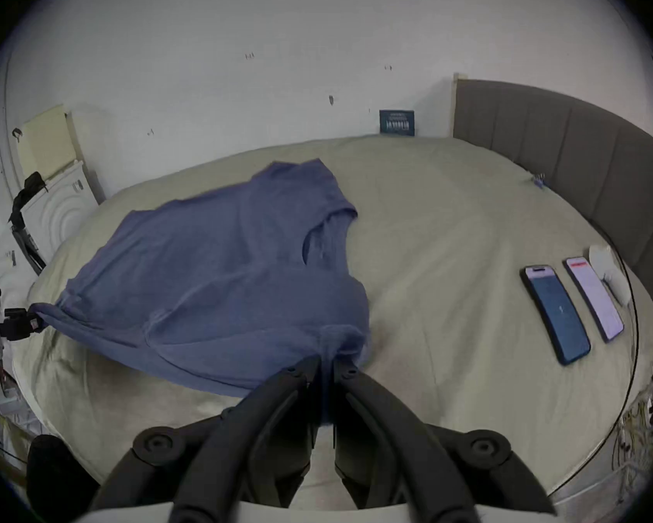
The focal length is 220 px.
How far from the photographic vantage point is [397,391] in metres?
0.160

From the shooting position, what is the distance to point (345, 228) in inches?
12.47

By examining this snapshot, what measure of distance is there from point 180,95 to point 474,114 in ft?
4.354

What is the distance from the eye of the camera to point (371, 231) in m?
0.319

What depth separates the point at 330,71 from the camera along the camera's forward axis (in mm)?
732

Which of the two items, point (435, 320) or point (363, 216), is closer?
point (435, 320)

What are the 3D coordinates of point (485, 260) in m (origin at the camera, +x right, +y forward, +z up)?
(0.217, 0.251, 0.002)

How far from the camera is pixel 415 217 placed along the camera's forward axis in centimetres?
33.3

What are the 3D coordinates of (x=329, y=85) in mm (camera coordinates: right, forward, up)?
(13, 778, 785)

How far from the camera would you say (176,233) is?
0.347 meters

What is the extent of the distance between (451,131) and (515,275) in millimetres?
980

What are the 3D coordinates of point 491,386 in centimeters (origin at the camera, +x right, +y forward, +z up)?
(15.1, 14.2, -11.5)

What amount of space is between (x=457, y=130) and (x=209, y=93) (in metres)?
1.157

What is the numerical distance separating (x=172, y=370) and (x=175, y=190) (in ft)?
2.310

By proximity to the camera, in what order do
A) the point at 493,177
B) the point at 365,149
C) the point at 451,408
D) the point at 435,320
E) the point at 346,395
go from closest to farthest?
1. the point at 346,395
2. the point at 451,408
3. the point at 435,320
4. the point at 493,177
5. the point at 365,149

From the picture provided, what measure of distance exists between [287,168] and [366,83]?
725 millimetres

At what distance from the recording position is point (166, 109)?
742 mm

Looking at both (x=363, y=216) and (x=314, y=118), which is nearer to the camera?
(x=363, y=216)

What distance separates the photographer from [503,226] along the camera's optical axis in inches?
11.48

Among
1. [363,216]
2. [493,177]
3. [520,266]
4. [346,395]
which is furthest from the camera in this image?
[493,177]

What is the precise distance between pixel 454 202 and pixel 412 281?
22.0cm

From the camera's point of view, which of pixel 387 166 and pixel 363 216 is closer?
pixel 363 216

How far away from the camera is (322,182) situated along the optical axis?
408 mm
